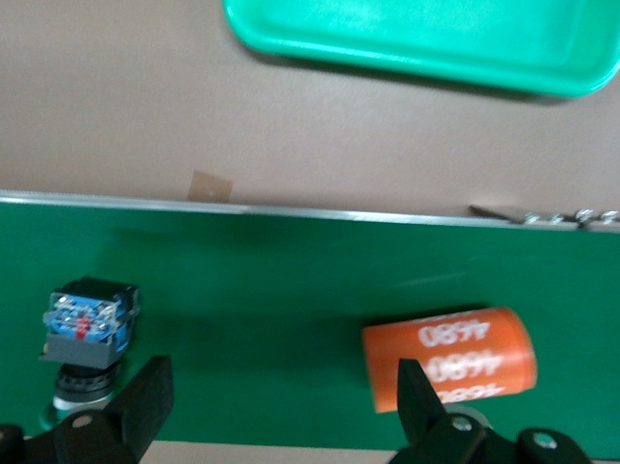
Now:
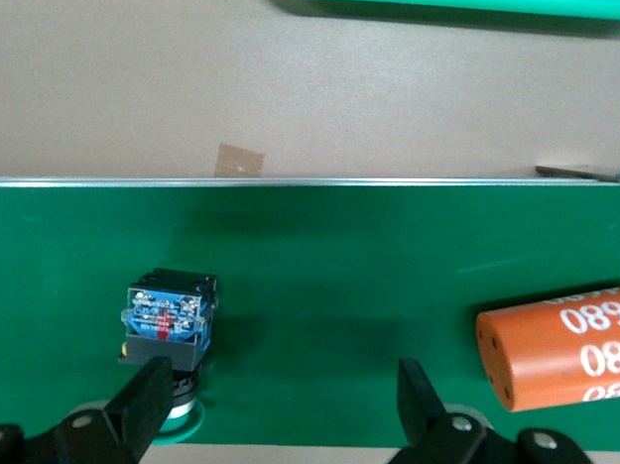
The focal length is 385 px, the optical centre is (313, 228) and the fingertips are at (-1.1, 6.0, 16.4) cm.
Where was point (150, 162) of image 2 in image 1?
[129, 182]
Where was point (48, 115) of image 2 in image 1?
[38, 135]
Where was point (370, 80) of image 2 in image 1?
[329, 124]
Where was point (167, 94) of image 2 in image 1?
[149, 124]
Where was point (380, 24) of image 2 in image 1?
[339, 77]
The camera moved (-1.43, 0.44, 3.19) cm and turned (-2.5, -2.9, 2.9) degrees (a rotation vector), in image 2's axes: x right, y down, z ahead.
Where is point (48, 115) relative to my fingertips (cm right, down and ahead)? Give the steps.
In image 1: (38, 135)
Lens distortion: small
Corrected for the turn = (38, 135) rotated by (2.5, 2.9, -2.9) degrees = (59, 134)
Parallax in y = 134 - 115 = 19 px
Pixels from centre = 134 - 228 = -94 px
Depth = (focal length × move down - pixels from centre × move ahead) / parallax = (385 × 0.44 - (-94) × 3.19) / 19 = (169.4 - (-299.86)) / 19 = 469.26 / 19 = 24.7 cm
Right of the camera ≈ -17.3 cm
Down from the camera ≈ -7.4 cm
Offset = (right, down, depth) - fingertips = (-17.3, -7.4, 24.7) - (-1.1, 6.0, 16.4) = (-16.2, -13.4, 8.3) cm
Between the fingers? no
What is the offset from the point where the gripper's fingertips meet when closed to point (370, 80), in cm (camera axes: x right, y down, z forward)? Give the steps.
In image 1: (329, 124)
Lens distortion: small
Corrected for the turn = (329, 124) rotated by (2.5, 2.9, -2.9) degrees = (343, 104)
Parallax in x = 343 - 370 = -27 px
Pixels from centre = 343 - 313 = 30 px
Depth = (focal length × move right - pixels from centre × move ahead) / parallax = (385 × (-1.43) - 30 × 3.19) / (-27) = (-550.55 - 95.7) / (-27) = -646.25 / (-27) = 23.9 cm
Right of the camera = (x - centre x) × depth / focal length = (370 - 313) × 23.9 / 385 = 3.5 cm
Down from the camera = (y - centre y) × depth / focal length = (80 - 228) × 23.9 / 385 = -9.2 cm
Offset = (right, down, depth) - fingertips = (3.5, -9.2, 23.9) - (-1.1, 6.0, 16.4) = (4.6, -15.2, 7.5) cm
Between the fingers? no
